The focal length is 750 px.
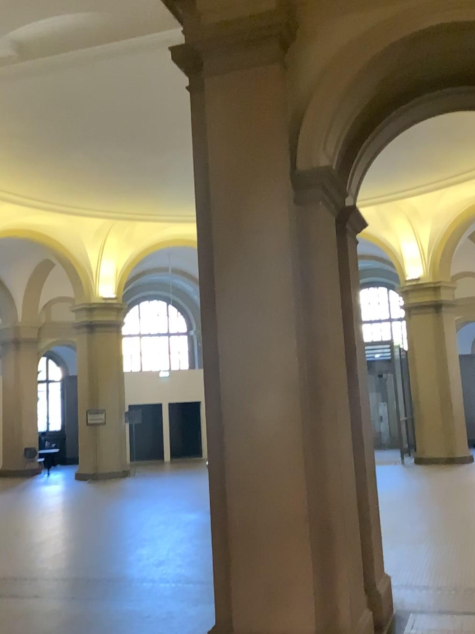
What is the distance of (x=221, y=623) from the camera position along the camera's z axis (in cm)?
473

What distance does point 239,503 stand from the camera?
15.7 feet

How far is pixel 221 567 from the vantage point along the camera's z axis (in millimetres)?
4761

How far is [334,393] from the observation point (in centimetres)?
489

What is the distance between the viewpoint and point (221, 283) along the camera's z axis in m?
4.96

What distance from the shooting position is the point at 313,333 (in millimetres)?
4856

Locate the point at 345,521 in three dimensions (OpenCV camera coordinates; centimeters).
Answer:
(69, 130, 486)

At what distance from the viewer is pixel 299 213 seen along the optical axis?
16.2 ft

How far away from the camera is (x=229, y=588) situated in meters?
4.74

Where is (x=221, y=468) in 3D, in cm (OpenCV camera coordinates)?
(-10, 97, 485)

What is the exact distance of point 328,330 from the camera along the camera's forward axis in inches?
192

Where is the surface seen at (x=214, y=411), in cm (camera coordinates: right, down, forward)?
(-15, 61, 489)
